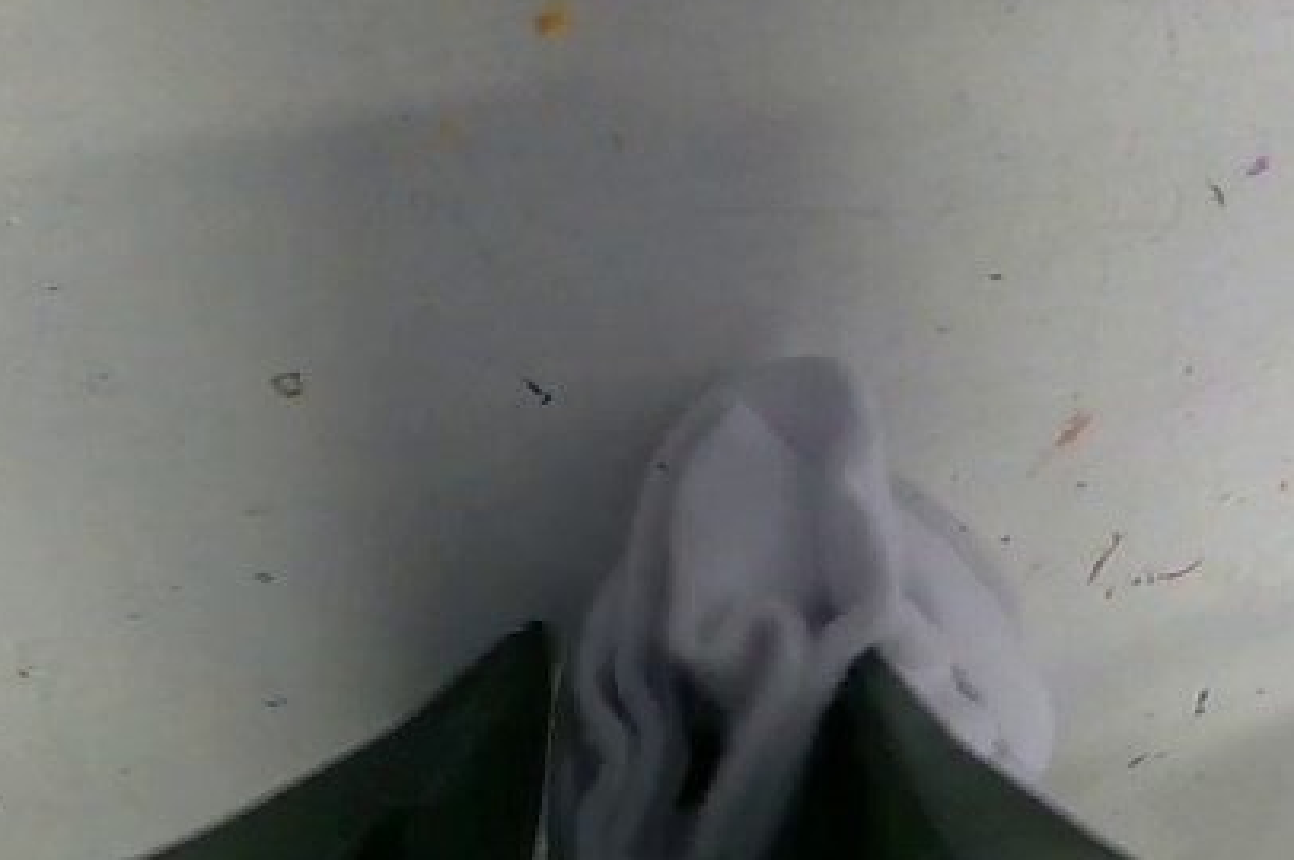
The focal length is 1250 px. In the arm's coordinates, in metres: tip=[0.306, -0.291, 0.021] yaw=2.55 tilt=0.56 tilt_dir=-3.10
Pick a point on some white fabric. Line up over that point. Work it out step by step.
White fabric: pixel (785, 559)
Spot straight below the gripper: (691, 665)
Error right in the image: about 0.012 m
Error up in the image: about 0.012 m
Image right, in the arm's axes = (cos(yaw), sin(yaw)) = (cos(2.55), sin(2.55)) = (-0.830, 0.558)
Image up, in the arm's axes = (-sin(yaw), cos(yaw)) = (-0.558, -0.830)
Move = error right * image right + error up * image up = 0.012 * (-0.830, 0.558) + 0.012 * (-0.558, -0.830) = (-0.017, -0.003) m
Target = tip + move = (0.306, -0.291) + (-0.017, -0.003) = (0.289, -0.294) m
Distance to move = sqrt((-0.017)^2 + (-0.003)^2) = 0.017 m
Lined up already (within 0.02 m)? 0.017 < 0.02, so yes
